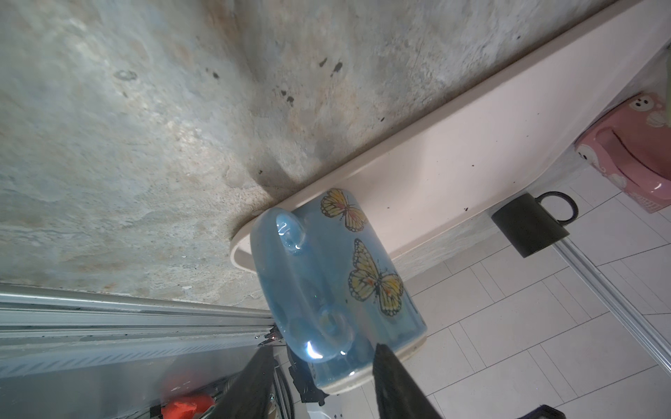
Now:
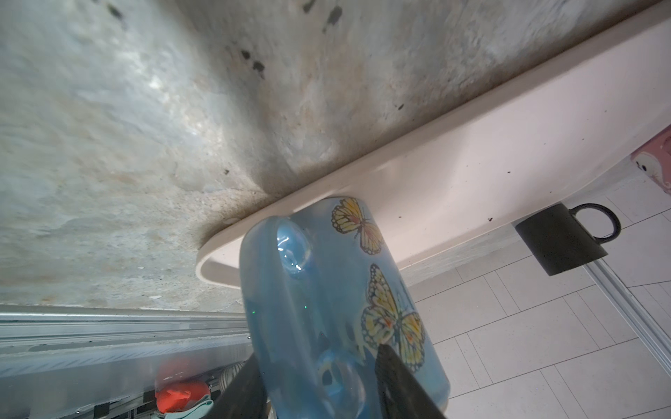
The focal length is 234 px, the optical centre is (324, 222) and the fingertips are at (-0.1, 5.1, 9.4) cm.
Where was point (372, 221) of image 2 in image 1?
[357, 207]
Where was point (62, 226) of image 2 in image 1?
[141, 217]
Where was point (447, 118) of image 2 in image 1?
[416, 125]
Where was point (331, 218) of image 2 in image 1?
[320, 206]
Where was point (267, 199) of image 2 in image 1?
[286, 193]
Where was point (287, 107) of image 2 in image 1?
[305, 124]
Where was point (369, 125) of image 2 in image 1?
[360, 133]
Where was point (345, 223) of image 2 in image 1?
[332, 209]
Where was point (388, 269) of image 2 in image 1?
[370, 243]
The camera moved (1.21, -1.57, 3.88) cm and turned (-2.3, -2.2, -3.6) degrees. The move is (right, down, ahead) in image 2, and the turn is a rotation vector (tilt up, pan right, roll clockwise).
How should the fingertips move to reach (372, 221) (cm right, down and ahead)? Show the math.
In image 1: (357, 207)
Lens distortion: small, but non-square pixels can throw off triangulation
Estimated depth ≈ 14.7 cm
Right of the camera = (x - centre x) × depth / focal length = (372 - 324) × 14.7 / 234 = 3.0 cm
Down from the camera = (y - centre y) × depth / focal length = (221 - 222) × 14.7 / 234 = -0.1 cm
Offset = (right, down, depth) - fingertips = (3.0, -0.1, 14.7) - (-0.1, 5.1, 9.4) = (3.1, -5.2, 5.3) cm
Between the fingers? no
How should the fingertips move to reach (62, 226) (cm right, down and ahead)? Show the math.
In image 1: (141, 217)
Lens distortion: small
Without the rotation = (141, 217) rotated by (2.3, 2.2, 3.6) degrees = (156, 197)
Parallax in x = 156 - 62 = 94 px
Pixels from centre = 156 - 324 = -168 px
Depth = (focal length × move right - pixels from centre × move ahead) / parallax = (234 × 1.21 - (-168) × 3.88) / 94 = (283.14 - (-651.84)) / 94 = 934.98 / 94 = 9.9 cm
Right of the camera = (x - centre x) × depth / focal length = (62 - 324) × 9.9 / 234 = -11.1 cm
Down from the camera = (y - centre y) × depth / focal length = (226 - 222) × 9.9 / 234 = 0.2 cm
Offset = (right, down, depth) - fingertips = (-11.1, 0.2, 9.9) - (-0.1, 5.1, 9.4) = (-11.0, -4.9, 0.5) cm
Between the fingers? no
